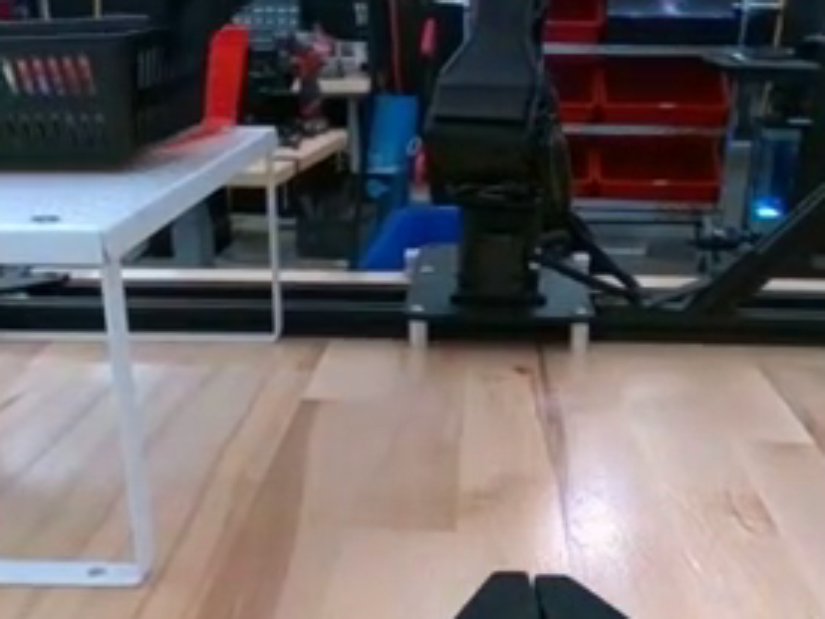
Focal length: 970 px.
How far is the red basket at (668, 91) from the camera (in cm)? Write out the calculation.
True span ≈ 46.4 cm
Opposite edges: (599, 88), (727, 97)
Span in the image = √((727 − 599)² + (97 − 88)²) = 128 px
Depth = focal length × true span / span in the image = 970 × 46.4 / 128 = 351.6 cm
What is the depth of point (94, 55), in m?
0.391
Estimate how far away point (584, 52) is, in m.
3.444
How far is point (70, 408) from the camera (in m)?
0.542
